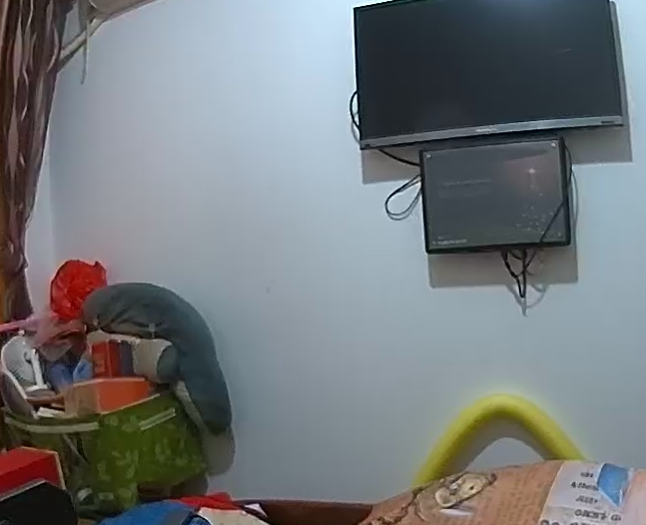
viewer distance to the point at (x=207, y=116) ... 2.0 m.
the point at (x=570, y=471) z distance from camera ... 0.8 m.
depth to the point at (x=47, y=177) ... 2.4 m.
the point at (x=189, y=316) camera depth ... 1.9 m.
camera depth of the point at (x=470, y=388) ... 1.7 m.
line length the point at (x=470, y=388) to the point at (x=189, y=316) ... 0.9 m.
